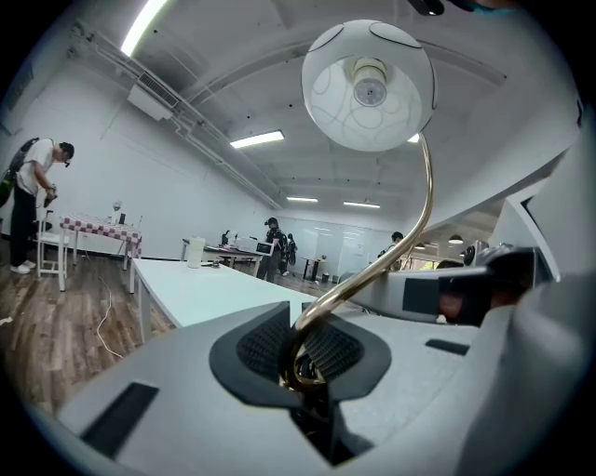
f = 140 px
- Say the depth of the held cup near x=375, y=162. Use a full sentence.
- I can't find the held cup in this picture.
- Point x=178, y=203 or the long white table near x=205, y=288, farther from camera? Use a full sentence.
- In terms of distance to the camera, between point x=178, y=203 and the long white table near x=205, y=288 the larger belongs to point x=178, y=203.
